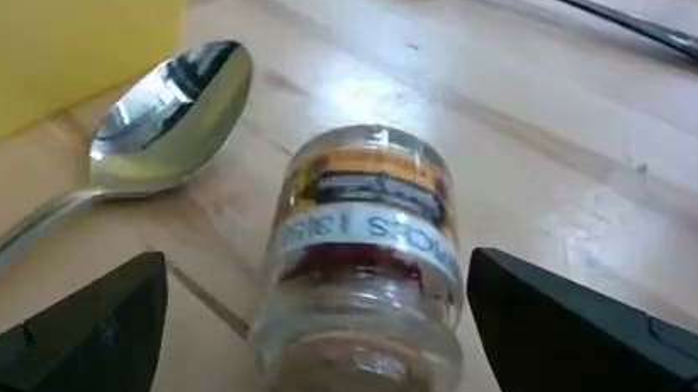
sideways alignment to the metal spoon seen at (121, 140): 5.6 centimetres left
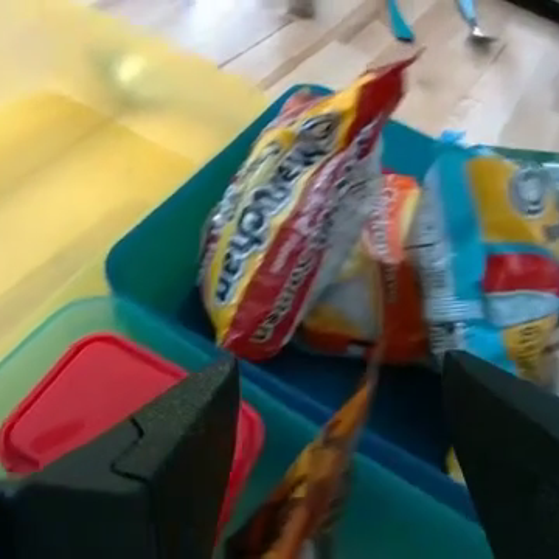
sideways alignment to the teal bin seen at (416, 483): 2.8 centimetres right
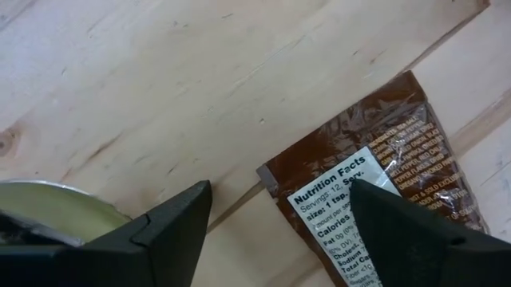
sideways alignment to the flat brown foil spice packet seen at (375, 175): 3.5 centimetres right
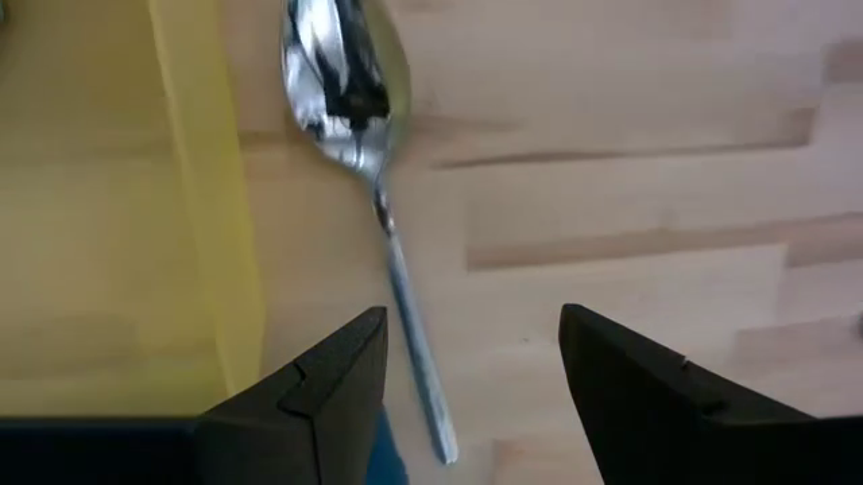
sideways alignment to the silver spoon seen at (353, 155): 3.8 centimetres left
